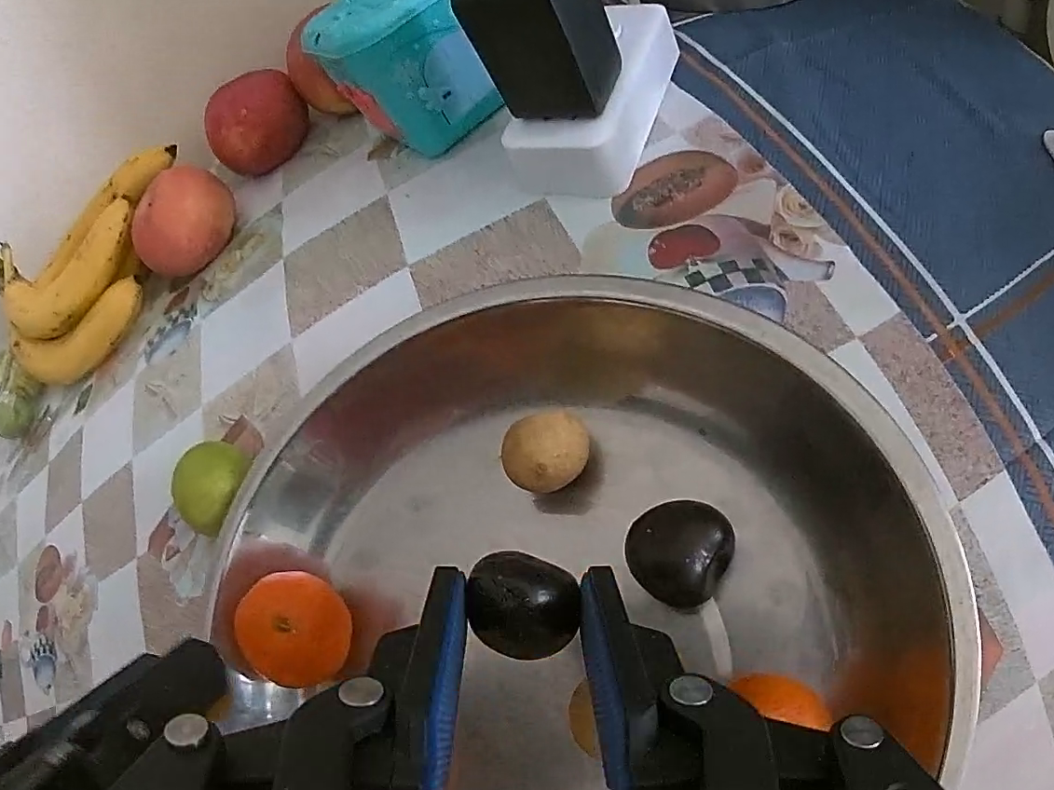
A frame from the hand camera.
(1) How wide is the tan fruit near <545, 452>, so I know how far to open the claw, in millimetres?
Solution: 27 mm wide.
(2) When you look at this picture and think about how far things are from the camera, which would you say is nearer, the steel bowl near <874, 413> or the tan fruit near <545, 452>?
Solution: It's the steel bowl.
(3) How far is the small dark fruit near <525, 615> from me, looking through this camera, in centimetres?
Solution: I'd say 11.2 cm.
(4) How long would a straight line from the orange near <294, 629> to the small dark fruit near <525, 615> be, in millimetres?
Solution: roughly 88 mm
